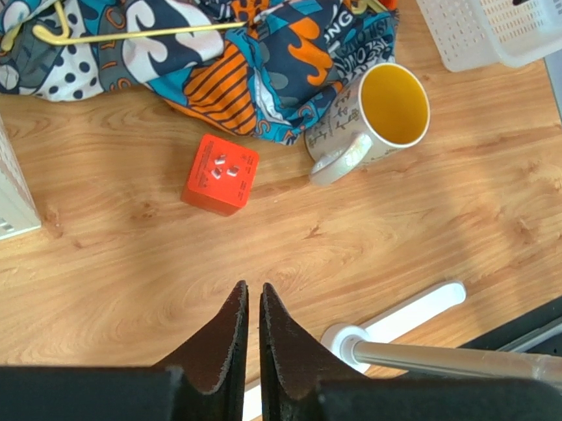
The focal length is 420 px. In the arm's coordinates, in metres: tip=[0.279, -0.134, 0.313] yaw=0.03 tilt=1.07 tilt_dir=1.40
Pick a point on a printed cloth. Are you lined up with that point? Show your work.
Printed cloth: at (255, 78)
Where the gripper would land if lowered vertically: (154, 299)
Error right in the image ≈ 0.084 m
Error up in the image ≈ 0.227 m
Image right, in the arm's axes = (cos(yaw), sin(yaw)) = (cos(0.03), sin(0.03)) = (1.000, 0.030)
Image up, in the arm's axes = (-sin(yaw), cos(yaw)) = (-0.030, 1.000)
Move = error right × image right + error up × image up = 0.084 × (1.000, 0.030) + 0.227 × (-0.030, 1.000) = (0.077, 0.230) m
New position = tip + move = (0.279, -0.134) + (0.077, 0.230) = (0.356, 0.096) m
Distance to move = √(0.077² + 0.230²) = 0.243 m
Lined up (within 0.02 m)? 0.243 ≥ 0.02, so no
